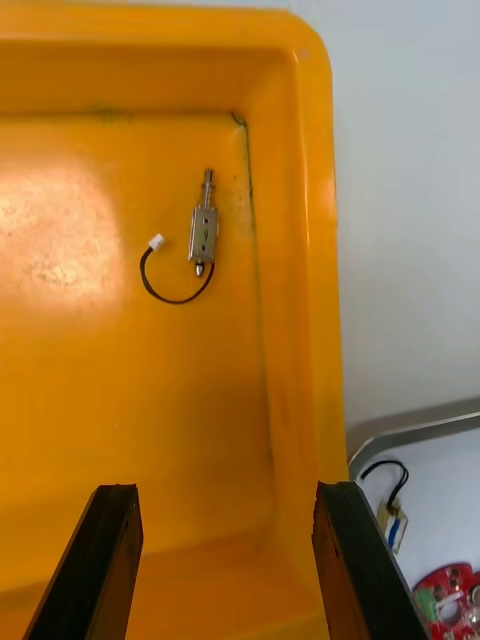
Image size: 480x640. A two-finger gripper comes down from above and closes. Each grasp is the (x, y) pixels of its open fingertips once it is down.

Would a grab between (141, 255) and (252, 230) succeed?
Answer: No

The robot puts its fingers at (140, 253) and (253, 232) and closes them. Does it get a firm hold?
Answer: No

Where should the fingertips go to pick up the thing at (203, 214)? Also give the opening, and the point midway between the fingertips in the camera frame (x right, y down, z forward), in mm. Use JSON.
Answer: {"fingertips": [[190, 299], [206, 184]], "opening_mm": 68, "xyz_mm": [-19, -40, 232]}

